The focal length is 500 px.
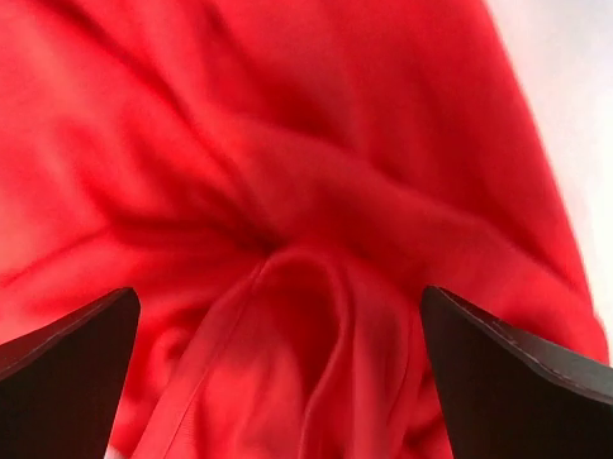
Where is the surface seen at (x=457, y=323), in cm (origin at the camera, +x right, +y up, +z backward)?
(3.7, -2.3, -12.4)

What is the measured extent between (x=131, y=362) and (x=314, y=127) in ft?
0.34

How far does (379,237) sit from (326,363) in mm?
44

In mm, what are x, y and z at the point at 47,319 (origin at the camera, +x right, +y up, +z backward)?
(-91, -31, -167)

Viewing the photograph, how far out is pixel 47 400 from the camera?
0.305 ft

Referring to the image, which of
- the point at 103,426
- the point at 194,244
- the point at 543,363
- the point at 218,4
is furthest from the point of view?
the point at 194,244

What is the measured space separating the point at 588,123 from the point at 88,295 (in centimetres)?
18.5

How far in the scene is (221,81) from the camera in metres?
0.15

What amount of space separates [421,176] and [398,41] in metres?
0.04

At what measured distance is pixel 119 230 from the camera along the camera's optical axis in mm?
170

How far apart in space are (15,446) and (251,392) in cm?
8.3

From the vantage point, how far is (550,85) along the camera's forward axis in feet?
0.58

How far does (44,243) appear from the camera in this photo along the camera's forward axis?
17.3 cm

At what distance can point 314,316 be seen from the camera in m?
0.16

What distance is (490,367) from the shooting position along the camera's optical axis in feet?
0.34

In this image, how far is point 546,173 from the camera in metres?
0.16

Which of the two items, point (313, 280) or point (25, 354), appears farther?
point (313, 280)

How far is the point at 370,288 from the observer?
15.2cm

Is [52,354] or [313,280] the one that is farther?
[313,280]

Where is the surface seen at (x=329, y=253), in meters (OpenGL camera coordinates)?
(0.007, -0.008, -0.154)

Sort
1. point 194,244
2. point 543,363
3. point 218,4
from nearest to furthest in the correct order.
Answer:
1. point 543,363
2. point 218,4
3. point 194,244

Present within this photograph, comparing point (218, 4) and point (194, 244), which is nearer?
point (218, 4)

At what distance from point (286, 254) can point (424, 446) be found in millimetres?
83
